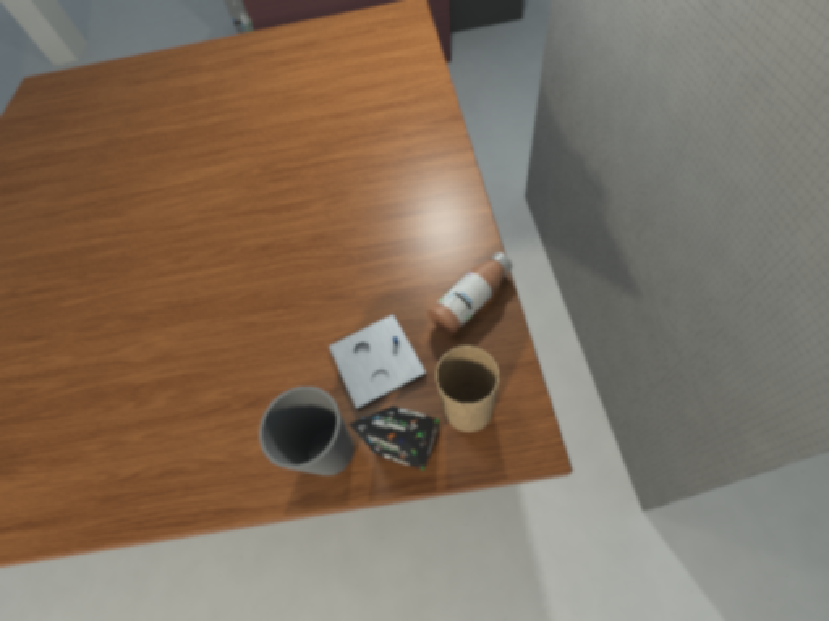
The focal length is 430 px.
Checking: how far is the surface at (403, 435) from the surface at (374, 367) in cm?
15.3 cm

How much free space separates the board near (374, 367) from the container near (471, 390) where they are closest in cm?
3.7 cm

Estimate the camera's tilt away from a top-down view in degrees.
31 deg

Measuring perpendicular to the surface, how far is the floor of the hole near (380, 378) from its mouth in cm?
0.3 cm

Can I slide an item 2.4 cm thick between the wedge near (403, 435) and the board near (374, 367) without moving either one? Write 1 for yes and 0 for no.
0

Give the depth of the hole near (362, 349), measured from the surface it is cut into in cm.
0.7 cm

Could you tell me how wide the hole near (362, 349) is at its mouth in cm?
2.1 cm

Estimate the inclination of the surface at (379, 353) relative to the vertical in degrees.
89 deg

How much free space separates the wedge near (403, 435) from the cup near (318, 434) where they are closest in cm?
1.3 cm

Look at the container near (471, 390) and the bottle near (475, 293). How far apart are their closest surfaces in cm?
6.1 cm

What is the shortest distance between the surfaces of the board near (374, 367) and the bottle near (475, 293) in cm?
3.8 cm

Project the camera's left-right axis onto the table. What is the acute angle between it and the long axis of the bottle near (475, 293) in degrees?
46 deg

